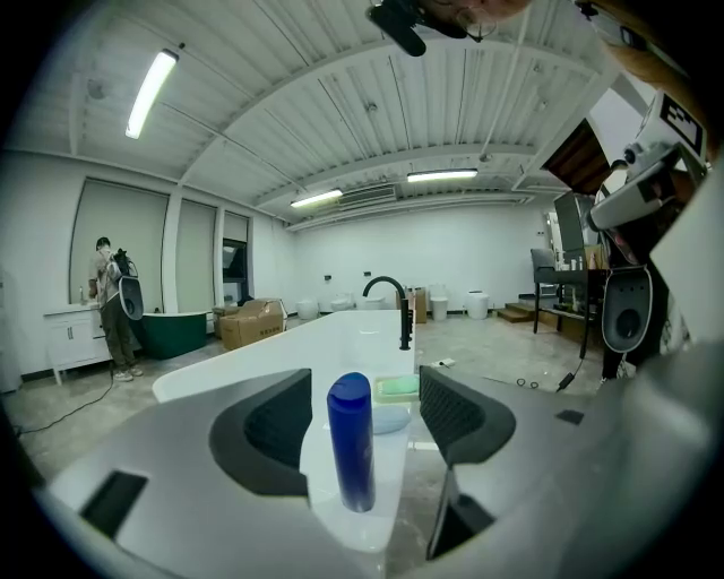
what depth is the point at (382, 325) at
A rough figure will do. Roughly 57 inches from the viewpoint.
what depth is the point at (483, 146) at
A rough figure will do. Roughly 73 inches from the viewpoint.
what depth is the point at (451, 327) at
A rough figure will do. Roughly 107 inches from the viewpoint.
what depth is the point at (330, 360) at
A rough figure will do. Roughly 49 inches from the viewpoint.
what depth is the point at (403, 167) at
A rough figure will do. Roughly 106 inches from the viewpoint.
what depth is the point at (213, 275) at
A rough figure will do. Roughly 106 inches from the viewpoint.
